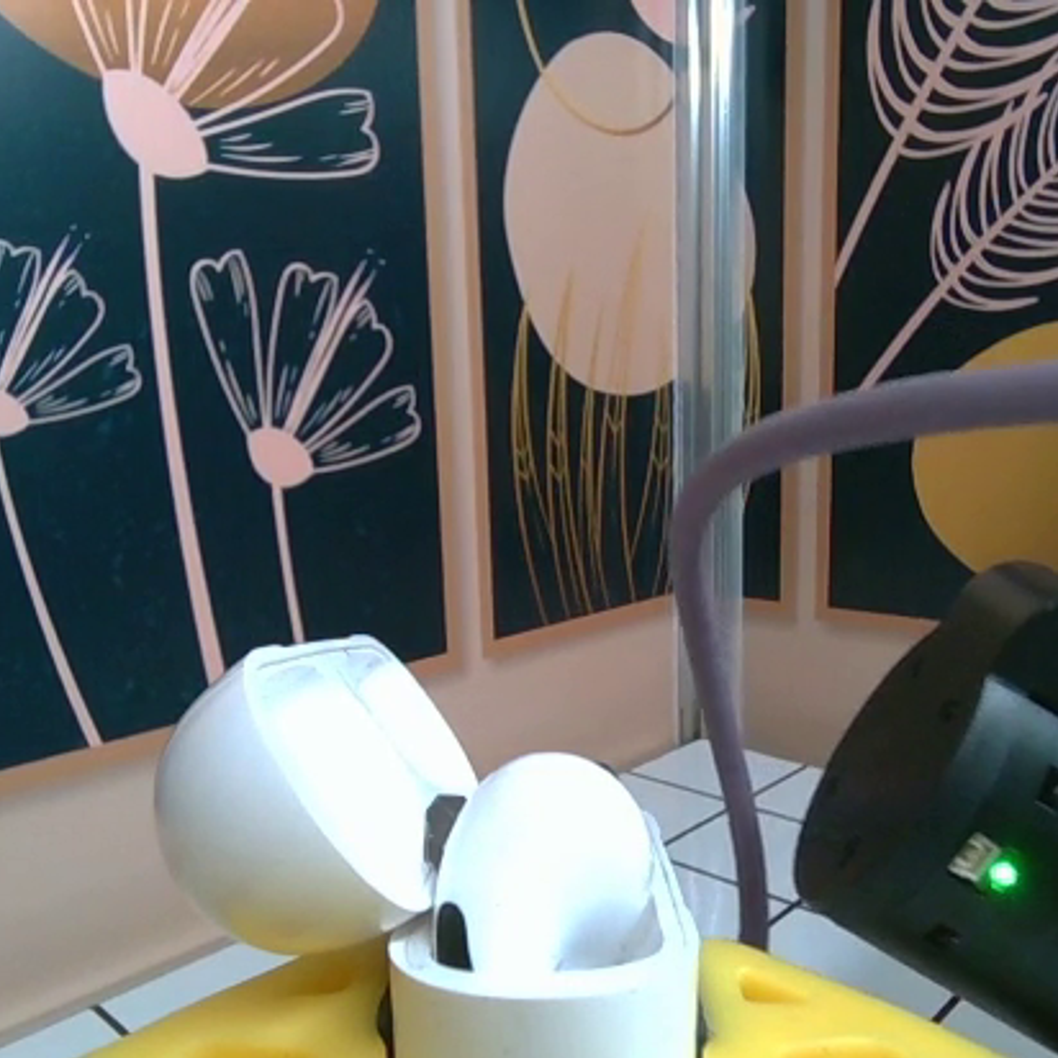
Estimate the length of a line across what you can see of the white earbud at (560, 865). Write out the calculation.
Real size ≈ 1.6 cm
Edge pixels: (442, 865), (653, 865)
Apparent size = 653 - 442 = 211 px
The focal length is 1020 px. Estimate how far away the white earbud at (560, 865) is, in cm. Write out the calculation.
Distance from the camera = focal length × real size / apparent size = 1020 × 1.6 / 211 = 7.7 cm
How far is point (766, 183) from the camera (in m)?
0.766
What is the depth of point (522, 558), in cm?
71.1
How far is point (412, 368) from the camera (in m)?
0.618
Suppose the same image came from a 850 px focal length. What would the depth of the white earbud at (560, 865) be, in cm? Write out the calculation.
Distance from the camera = focal length × real size / apparent size = 850 × 1.6 / 211 = 6.4 cm
